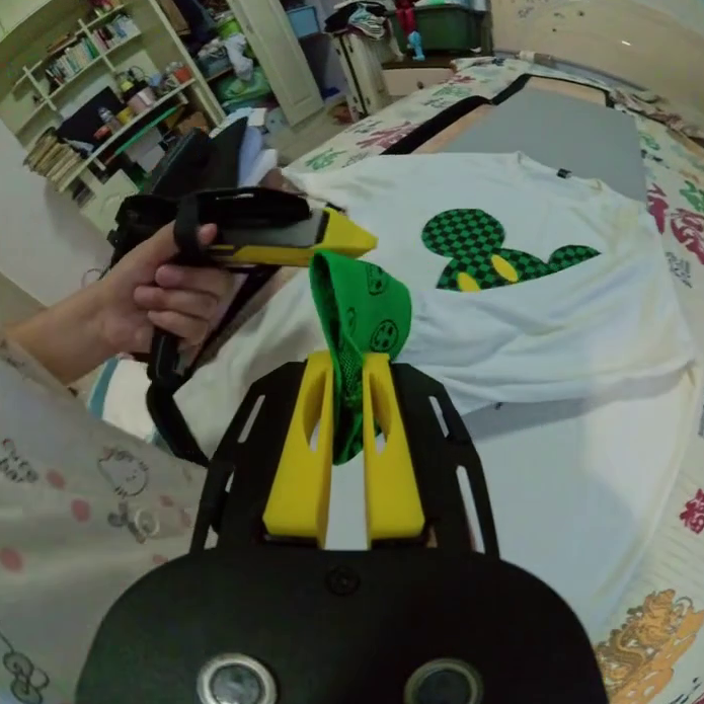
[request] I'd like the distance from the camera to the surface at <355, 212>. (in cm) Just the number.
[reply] 35.7
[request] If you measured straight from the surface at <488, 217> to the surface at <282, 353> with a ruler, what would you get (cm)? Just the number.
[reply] 25.6
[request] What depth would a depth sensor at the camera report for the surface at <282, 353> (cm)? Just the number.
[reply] 27.0
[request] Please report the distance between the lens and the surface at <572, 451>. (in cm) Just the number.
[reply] 15.0
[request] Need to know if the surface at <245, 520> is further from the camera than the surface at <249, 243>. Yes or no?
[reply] no
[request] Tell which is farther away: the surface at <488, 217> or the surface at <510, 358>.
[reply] surface at <488, 217>
